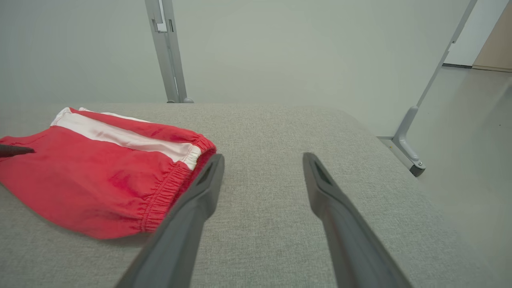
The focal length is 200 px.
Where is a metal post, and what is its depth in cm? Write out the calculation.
Position in the image: (166, 52)
Edge pixels: (156, 53), (179, 48)
Size in pixels = √((179 - 156)² + (53 - 48)²) = 24 px
Actual size ≈ 7.1 cm
Distance from the camera = focal length · actual size / size in pixels = 200 · 7.1 / 24 = 59.2 cm
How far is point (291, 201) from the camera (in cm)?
24.0
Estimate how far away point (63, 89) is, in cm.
63.7
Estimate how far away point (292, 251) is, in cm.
19.7
